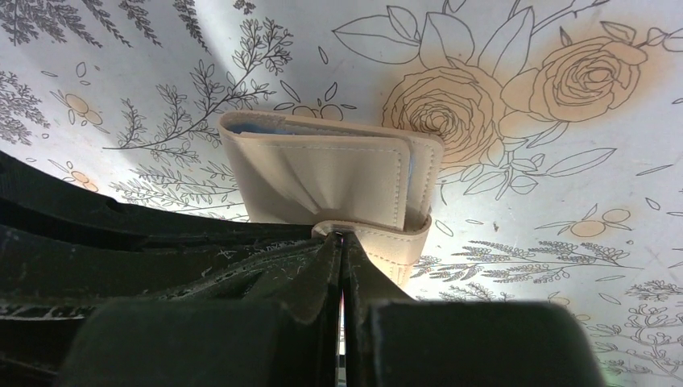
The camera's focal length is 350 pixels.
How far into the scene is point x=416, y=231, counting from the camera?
5.7 inches.
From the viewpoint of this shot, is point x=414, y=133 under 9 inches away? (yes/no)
Yes.
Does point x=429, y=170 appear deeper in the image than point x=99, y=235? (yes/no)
Yes.
